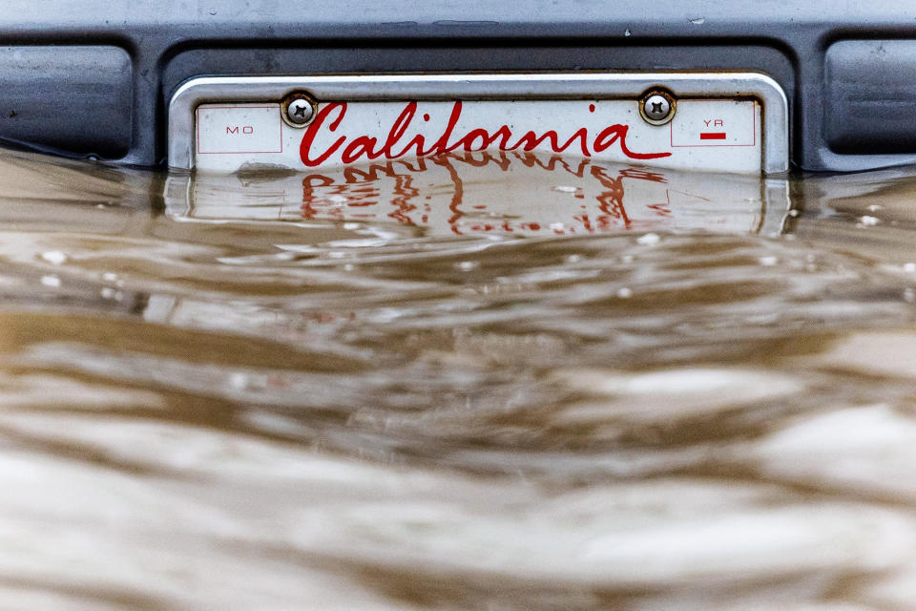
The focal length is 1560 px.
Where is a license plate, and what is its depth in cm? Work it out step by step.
Position in the image: (479, 120)
Opposite edges: (169, 120), (784, 120)
Size in pixels = 784 − 169 = 615 px
True size ≈ 30.7 cm
Depth = focal length × true size / size in pixels = 1560 × 30.7 / 615 = 77.9 cm
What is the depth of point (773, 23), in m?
0.78
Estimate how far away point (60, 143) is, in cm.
78.3
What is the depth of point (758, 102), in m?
0.78
